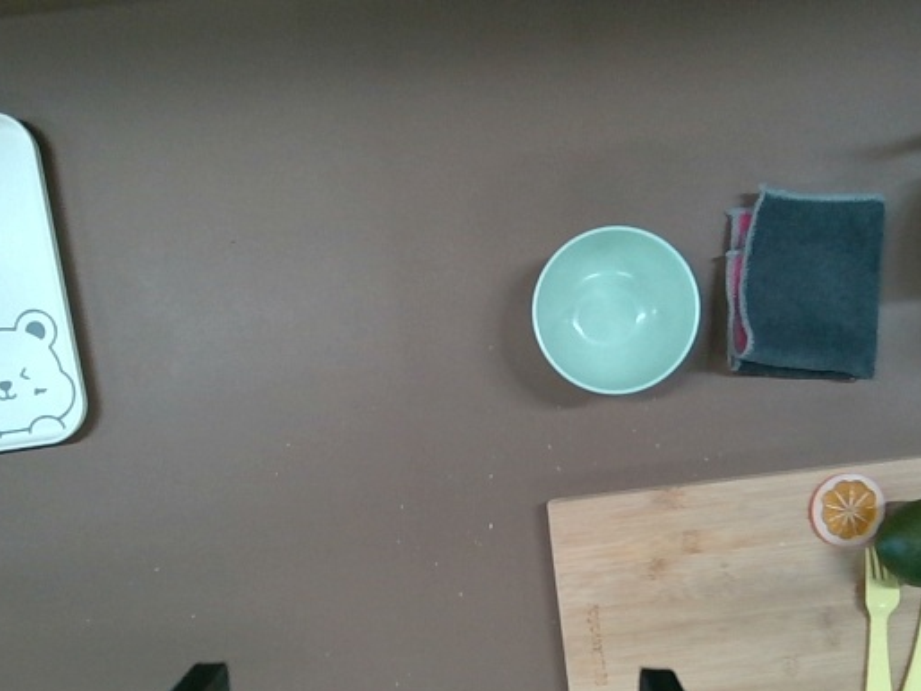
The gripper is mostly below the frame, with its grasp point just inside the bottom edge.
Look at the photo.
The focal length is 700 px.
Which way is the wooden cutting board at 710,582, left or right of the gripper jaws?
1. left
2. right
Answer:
2.
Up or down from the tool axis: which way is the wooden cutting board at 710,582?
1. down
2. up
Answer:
1.
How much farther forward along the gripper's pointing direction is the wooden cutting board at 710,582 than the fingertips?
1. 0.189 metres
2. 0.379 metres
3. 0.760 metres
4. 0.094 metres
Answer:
2.
